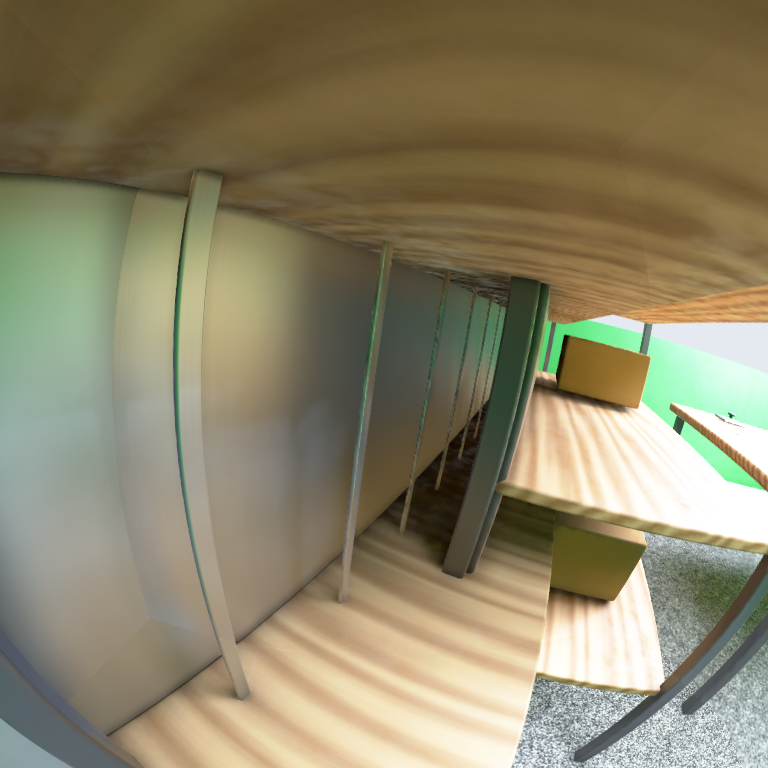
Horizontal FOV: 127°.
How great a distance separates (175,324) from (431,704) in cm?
41.0

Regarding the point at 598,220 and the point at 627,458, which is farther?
the point at 627,458

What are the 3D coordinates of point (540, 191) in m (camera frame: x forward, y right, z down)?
(0.109, 0.060, -0.074)

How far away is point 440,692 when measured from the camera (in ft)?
0.879

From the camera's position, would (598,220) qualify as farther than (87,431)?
No

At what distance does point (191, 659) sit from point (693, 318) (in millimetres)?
1247

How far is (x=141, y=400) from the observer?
0.586 ft

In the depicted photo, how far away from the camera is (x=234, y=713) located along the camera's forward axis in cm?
20.5

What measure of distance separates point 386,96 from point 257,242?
197 mm

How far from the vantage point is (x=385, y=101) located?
0.221 feet

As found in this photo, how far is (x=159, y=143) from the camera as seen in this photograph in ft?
0.283

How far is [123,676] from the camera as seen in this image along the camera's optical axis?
158mm

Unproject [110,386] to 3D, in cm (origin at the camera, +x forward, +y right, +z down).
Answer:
(15.7, -15.9, 0.1)

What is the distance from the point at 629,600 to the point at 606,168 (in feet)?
3.159

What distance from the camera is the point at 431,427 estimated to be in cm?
78.2

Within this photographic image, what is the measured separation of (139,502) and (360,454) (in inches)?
8.27

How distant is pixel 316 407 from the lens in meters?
0.358

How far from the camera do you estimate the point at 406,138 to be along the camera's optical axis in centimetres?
8.8

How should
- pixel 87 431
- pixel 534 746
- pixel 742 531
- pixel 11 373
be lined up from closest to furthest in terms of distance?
pixel 11 373
pixel 87 431
pixel 742 531
pixel 534 746

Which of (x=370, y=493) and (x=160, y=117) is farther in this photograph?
(x=370, y=493)

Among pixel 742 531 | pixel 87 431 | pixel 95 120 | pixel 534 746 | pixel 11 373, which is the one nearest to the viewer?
pixel 95 120

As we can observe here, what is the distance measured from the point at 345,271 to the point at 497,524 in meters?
0.540

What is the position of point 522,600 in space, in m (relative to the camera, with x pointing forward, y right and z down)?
(0.415, 0.205, 0.321)
